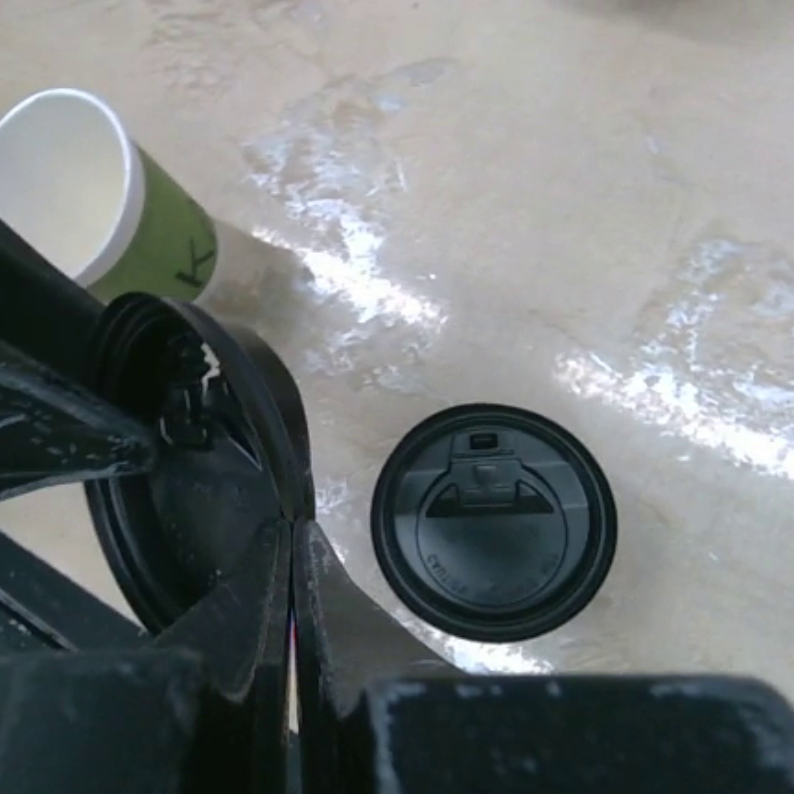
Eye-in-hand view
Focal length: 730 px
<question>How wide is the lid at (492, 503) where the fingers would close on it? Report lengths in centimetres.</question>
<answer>about 9.1 centimetres</answer>
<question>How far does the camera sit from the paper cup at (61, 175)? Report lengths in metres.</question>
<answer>about 0.314 metres</answer>
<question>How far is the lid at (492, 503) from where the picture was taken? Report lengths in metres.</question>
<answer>about 0.288 metres</answer>
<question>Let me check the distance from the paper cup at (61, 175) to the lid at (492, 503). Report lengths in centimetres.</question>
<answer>about 23.0 centimetres</answer>
